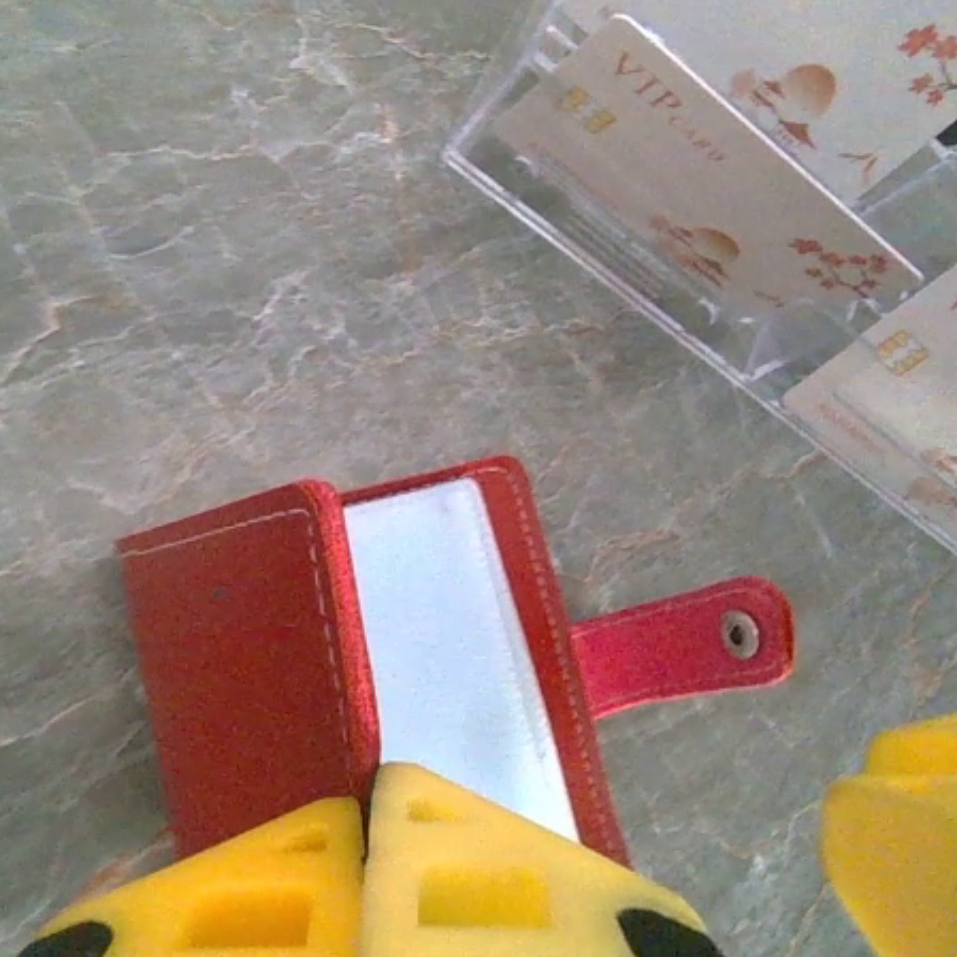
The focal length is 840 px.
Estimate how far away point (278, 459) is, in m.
0.17
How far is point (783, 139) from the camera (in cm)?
19.4
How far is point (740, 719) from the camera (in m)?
0.21
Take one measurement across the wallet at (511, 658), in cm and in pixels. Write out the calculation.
Physical span ≈ 11.9 cm
Edges: (140, 653), (792, 662)
Span in the image = √((792 - 140)² + (662 - 653)²) = 652 px
